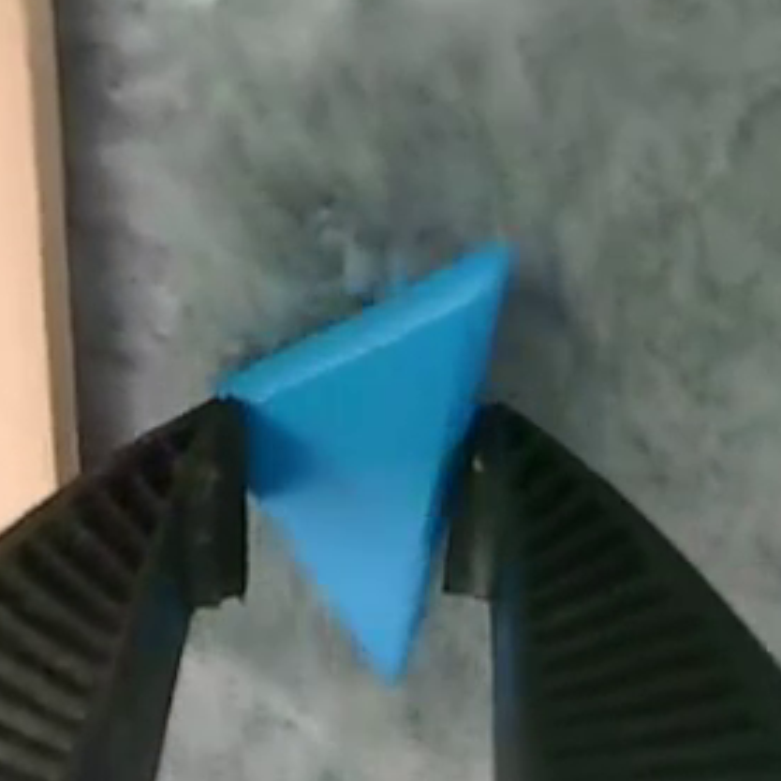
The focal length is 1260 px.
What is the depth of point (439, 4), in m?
0.112
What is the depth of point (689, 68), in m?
0.113
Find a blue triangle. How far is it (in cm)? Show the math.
Pixel: (375, 419)
Endpoints: (246, 410), (449, 464)
Size in pixels = √((449 − 246)² + (464 − 410)²) = 210 px
Real size ≈ 2.0 cm
Distance = focal length × real size / size in pixels = 1260 × 2.0 / 210 = 12.0 cm
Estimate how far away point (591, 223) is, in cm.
11.8
